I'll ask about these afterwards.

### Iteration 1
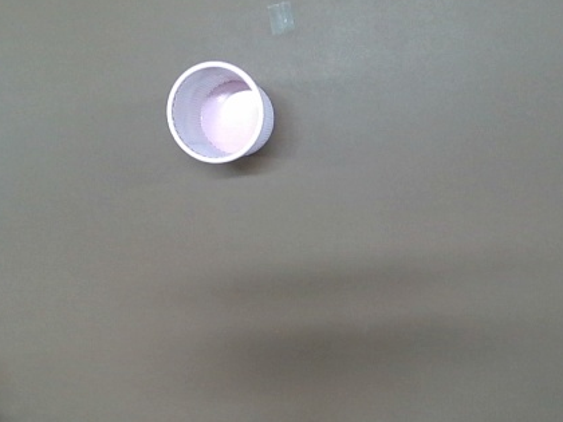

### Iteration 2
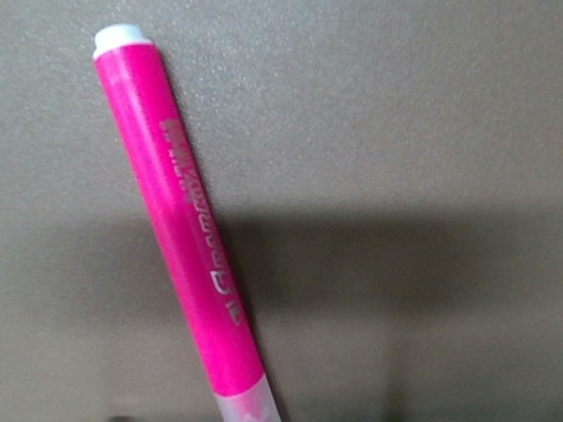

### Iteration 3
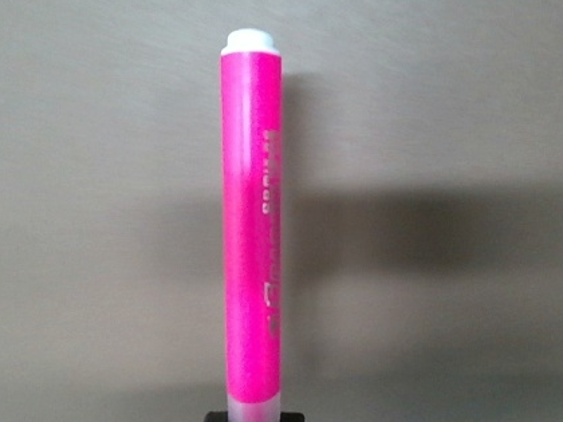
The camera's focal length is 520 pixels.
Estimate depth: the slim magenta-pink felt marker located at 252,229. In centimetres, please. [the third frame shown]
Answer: 13.0 cm.
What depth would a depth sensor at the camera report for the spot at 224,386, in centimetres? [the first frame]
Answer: 61.7 cm.

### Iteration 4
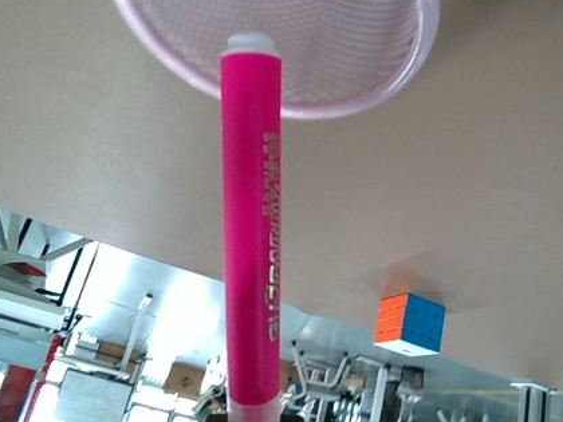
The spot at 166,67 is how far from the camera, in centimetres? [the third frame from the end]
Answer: 13.0 cm.
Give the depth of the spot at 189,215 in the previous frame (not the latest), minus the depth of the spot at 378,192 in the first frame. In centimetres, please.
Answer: -38.0 cm.

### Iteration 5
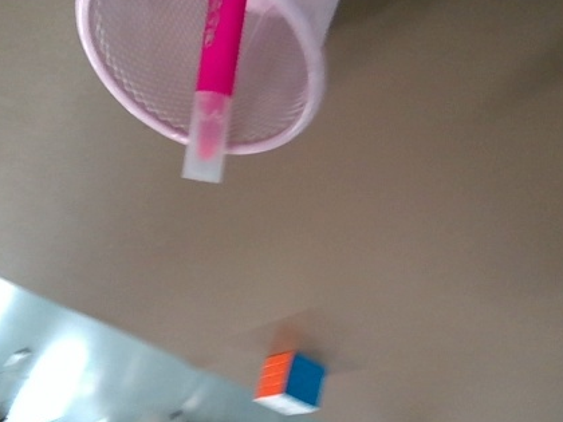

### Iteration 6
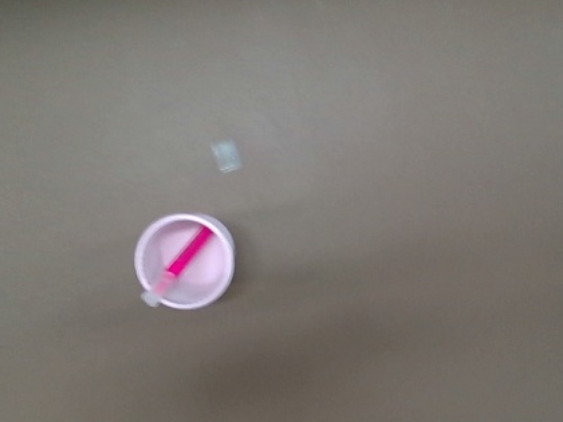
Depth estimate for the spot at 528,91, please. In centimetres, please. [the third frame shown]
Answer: 16.0 cm.
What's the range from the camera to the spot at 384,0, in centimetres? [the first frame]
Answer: 52.9 cm.
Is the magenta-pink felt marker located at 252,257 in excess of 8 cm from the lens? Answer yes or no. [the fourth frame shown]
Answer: Yes.
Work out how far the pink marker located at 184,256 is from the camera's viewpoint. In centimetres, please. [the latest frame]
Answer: 54.6 cm.
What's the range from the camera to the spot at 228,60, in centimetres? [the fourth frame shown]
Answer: 12.1 cm.
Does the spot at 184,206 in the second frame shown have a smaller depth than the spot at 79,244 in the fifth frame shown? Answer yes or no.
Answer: Yes.
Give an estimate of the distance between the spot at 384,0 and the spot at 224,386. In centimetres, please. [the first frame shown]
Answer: 46.3 cm.
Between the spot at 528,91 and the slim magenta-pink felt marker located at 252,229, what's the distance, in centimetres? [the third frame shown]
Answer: 9.7 cm.
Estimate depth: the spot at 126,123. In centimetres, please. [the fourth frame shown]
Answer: 41.1 cm.
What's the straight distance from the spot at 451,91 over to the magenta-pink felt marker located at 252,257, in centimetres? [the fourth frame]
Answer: 21.4 cm.
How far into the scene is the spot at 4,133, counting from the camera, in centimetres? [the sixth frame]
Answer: 55.7 cm.
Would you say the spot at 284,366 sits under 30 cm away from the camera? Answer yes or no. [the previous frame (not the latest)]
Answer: No.
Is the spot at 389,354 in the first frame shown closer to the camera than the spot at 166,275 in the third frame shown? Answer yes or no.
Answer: No.
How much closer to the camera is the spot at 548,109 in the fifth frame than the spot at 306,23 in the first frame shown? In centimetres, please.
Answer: 25.8 cm.
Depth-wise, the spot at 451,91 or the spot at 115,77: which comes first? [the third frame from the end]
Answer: The spot at 451,91.
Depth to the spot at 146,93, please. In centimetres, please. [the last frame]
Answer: 56.0 cm.
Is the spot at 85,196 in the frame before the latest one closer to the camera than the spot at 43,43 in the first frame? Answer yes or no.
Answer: Yes.
